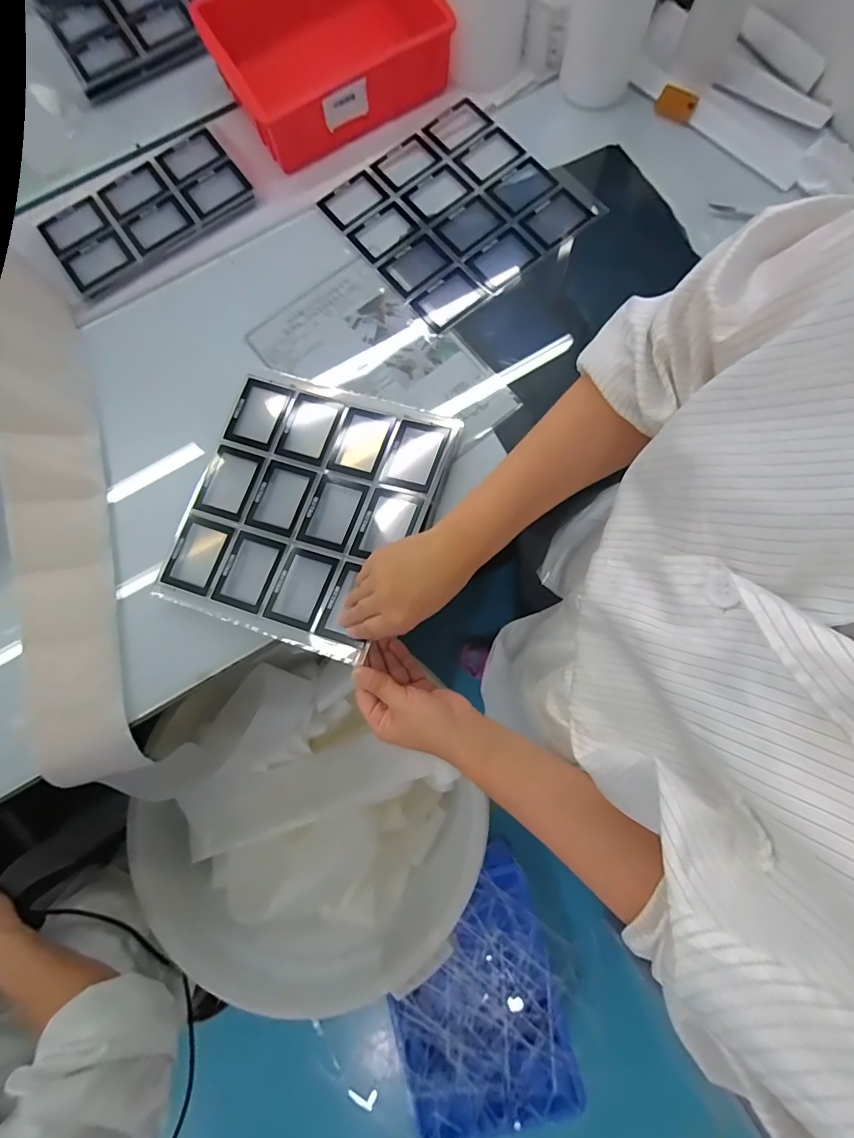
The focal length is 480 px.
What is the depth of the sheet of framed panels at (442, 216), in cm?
64.4
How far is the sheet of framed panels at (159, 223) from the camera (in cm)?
65.5
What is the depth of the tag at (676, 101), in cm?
65.2
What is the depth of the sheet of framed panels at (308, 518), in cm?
54.7
